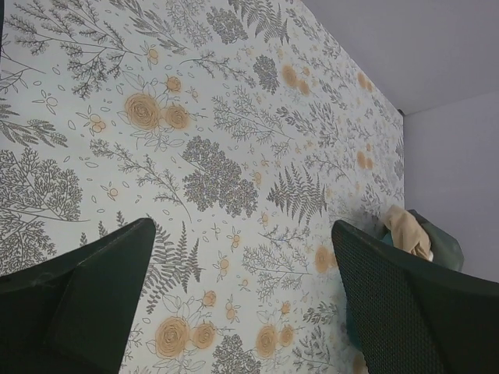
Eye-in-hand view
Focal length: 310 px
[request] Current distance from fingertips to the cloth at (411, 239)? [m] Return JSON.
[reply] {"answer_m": 0.438}
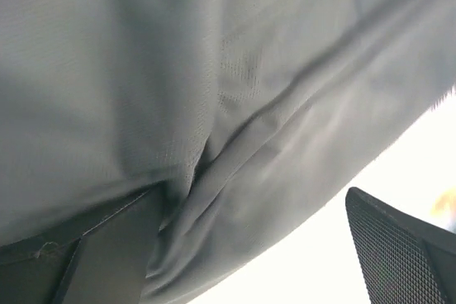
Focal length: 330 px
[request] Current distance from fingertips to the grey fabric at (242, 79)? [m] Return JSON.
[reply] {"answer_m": 0.051}
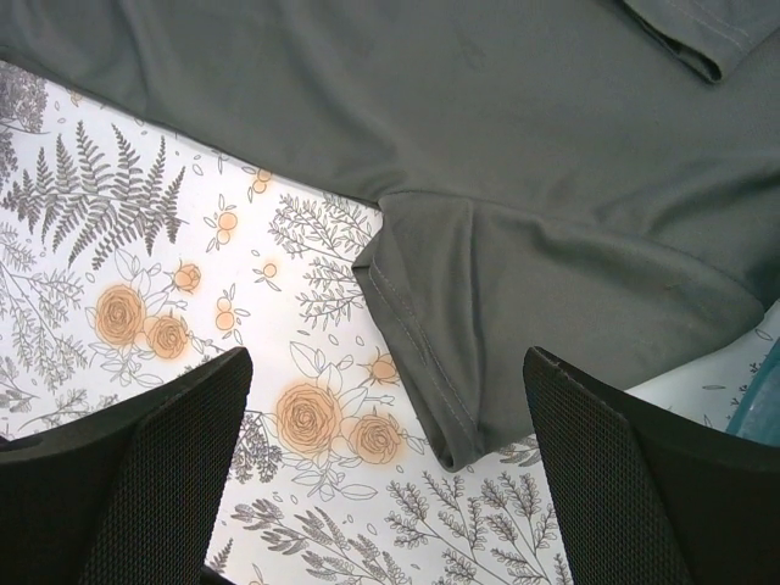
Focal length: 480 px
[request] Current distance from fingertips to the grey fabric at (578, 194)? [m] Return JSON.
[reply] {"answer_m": 0.149}
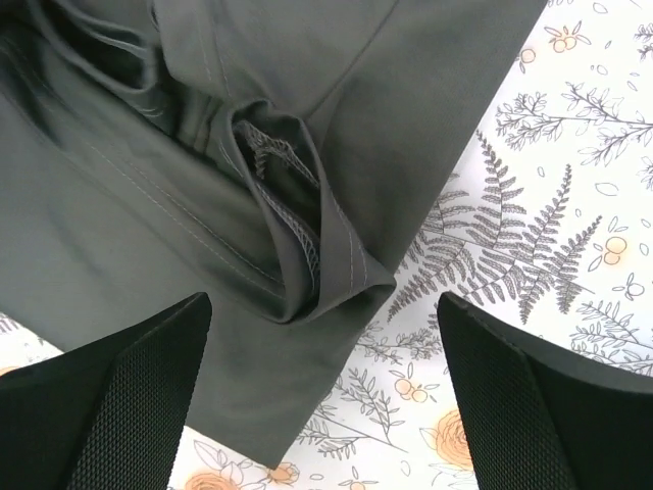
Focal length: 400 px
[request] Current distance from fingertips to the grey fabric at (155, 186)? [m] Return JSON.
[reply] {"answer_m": 0.100}
